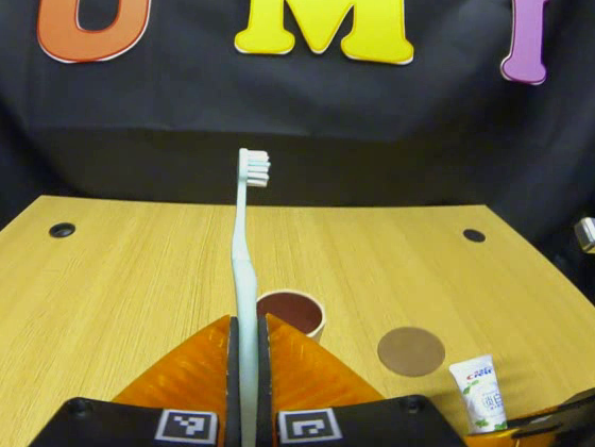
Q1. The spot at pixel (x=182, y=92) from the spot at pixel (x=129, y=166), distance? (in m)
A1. 0.198 m.

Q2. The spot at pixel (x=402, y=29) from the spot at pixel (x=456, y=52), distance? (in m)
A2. 0.126 m.

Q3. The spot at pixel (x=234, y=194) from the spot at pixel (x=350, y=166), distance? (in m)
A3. 0.235 m.

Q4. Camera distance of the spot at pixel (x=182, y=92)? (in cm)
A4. 53.2 cm.

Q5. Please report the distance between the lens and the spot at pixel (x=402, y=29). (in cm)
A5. 50.4 cm.

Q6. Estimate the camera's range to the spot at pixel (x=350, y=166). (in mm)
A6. 643 mm.

